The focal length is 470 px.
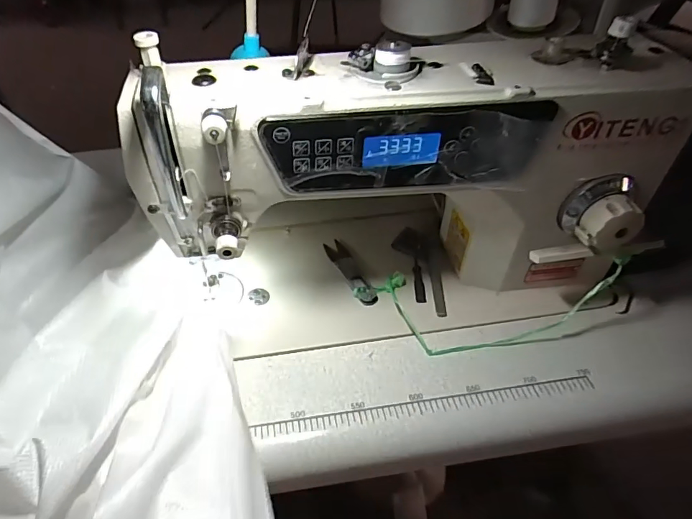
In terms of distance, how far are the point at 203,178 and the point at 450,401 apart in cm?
26.4

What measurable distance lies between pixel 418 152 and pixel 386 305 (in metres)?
0.165

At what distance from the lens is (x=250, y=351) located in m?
0.417

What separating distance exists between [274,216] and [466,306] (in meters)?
0.232

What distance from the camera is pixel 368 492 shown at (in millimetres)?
580

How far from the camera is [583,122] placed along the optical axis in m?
0.355

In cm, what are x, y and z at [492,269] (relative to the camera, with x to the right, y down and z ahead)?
(14.0, 0.9, 46.1)

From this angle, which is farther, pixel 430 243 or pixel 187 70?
pixel 430 243

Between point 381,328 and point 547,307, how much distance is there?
0.517ft

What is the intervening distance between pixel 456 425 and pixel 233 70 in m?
0.324

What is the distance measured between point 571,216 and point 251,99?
0.278 metres

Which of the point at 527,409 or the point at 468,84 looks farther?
the point at 527,409

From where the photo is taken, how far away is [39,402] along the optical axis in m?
0.317

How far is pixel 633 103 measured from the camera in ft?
1.151

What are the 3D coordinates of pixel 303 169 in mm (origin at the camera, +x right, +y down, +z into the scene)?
(-32, -65, 337)

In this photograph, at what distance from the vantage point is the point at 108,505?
0.259 metres

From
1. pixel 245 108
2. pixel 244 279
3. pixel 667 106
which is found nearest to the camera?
pixel 245 108

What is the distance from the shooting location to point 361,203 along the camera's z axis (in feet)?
1.802

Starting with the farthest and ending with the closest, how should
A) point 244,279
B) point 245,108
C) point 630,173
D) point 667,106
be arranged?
1. point 244,279
2. point 630,173
3. point 667,106
4. point 245,108

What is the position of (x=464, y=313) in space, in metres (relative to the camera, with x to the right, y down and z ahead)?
(0.112, 0.051, 0.455)

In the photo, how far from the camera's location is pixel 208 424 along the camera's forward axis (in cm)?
33.7

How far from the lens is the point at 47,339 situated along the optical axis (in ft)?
1.131
